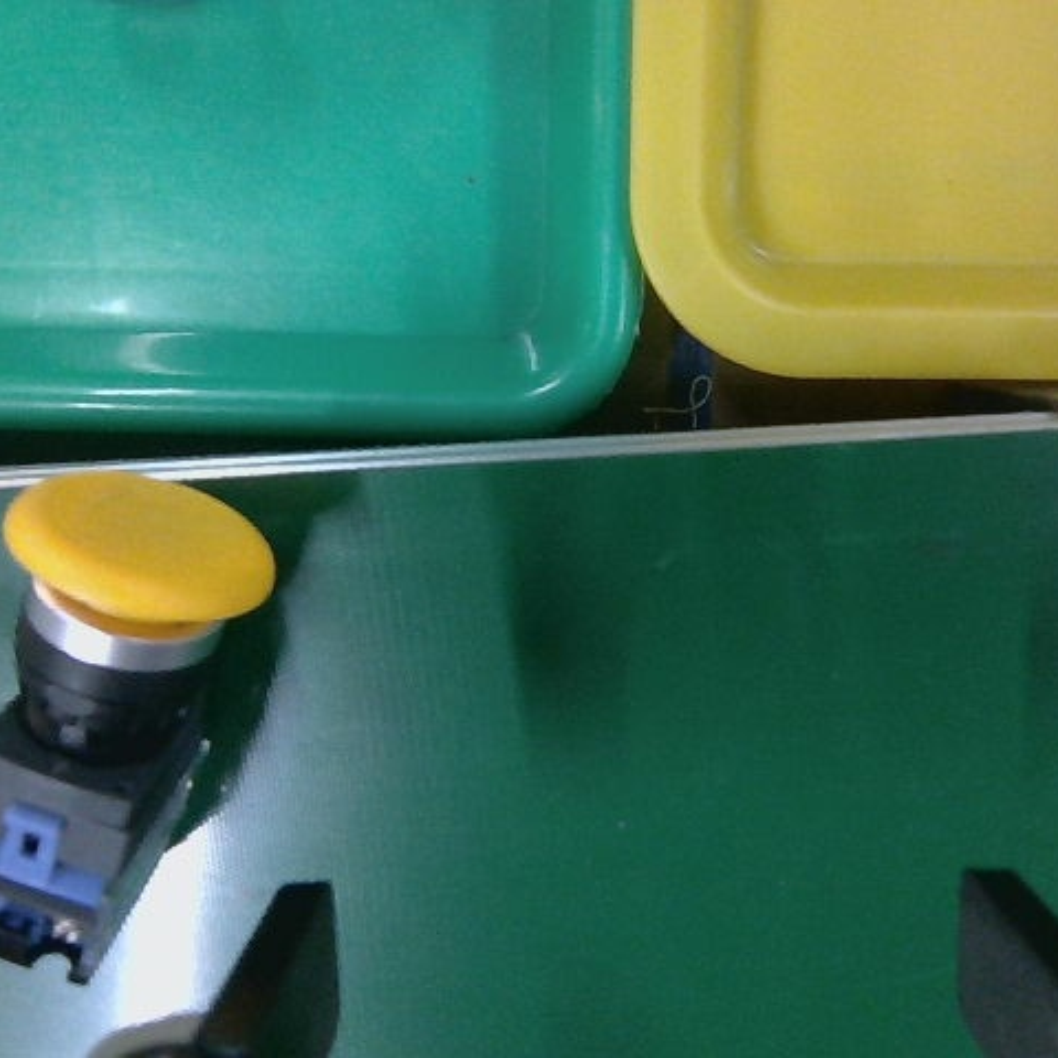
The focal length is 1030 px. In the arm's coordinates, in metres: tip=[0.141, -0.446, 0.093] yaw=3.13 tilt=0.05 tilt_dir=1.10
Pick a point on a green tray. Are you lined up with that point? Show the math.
Green tray: pixel (186, 214)
Going straight down, the gripper lands at: (631, 810)
Gap right in the picture: about -0.097 m
Gap up in the picture: about 0.119 m
Picture right, in the arm's axes = (cos(yaw), sin(yaw)) = (cos(3.13), sin(3.13)) = (-1.000, 0.012)
Picture up, in the arm's axes = (-sin(yaw), cos(yaw)) = (-0.012, -1.000)
Move = gap right * picture right + gap up * picture up = -0.097 * (-1.000, 0.012) + 0.119 * (-0.012, -1.000) = (0.096, -0.120) m
Goal = tip + move = (0.141, -0.446) + (0.096, -0.120) = (0.237, -0.566) m
Length of the move = sqrt(0.096^2 + (-0.120)^2) = 0.154 m
Lined up (within 0.02 m)? 0.154 >= 0.02, so no
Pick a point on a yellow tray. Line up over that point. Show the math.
Yellow tray: pixel (909, 188)
Going straight down, the gripper lands at: (631, 810)
Gap right in the picture: about 0.067 m
Gap up in the picture: about 0.121 m
Picture right, in the arm's axes = (cos(yaw), sin(yaw)) = (cos(3.13), sin(3.13)) = (-1.000, 0.012)
Picture up, in the arm's axes = (-sin(yaw), cos(yaw)) = (-0.012, -1.000)
Move = gap right * picture right + gap up * picture up = 0.067 * (-1.000, 0.012) + 0.121 * (-0.012, -1.000) = (-0.068, -0.120) m
Goal = tip + move = (0.141, -0.446) + (-0.068, -0.120) = (0.073, -0.566) m
Length of the move = sqrt((-0.068)^2 + (-0.120)^2) = 0.138 m
Lined up already (within 0.02 m)? 0.138 >= 0.02, so no
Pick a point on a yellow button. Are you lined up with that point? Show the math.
Yellow button: pixel (142, 549)
Going straight down, the gripper lands at: (631, 810)
Gap right in the picture: about -0.074 m
Gap up in the picture: about 0.057 m
Picture right, in the arm's axes = (cos(yaw), sin(yaw)) = (cos(3.13), sin(3.13)) = (-1.000, 0.012)
Picture up, in the arm's axes = (-sin(yaw), cos(yaw)) = (-0.012, -1.000)
Move = gap right * picture right + gap up * picture up = -0.074 * (-1.000, 0.012) + 0.057 * (-0.012, -1.000) = (0.073, -0.058) m
Goal = tip + move = (0.141, -0.446) + (0.073, -0.058) = (0.214, -0.504) m
Length of the move = sqrt(0.073^2 + (-0.058)^2) = 0.093 m
Lined up (within 0.02 m)? 0.093 >= 0.02, so no
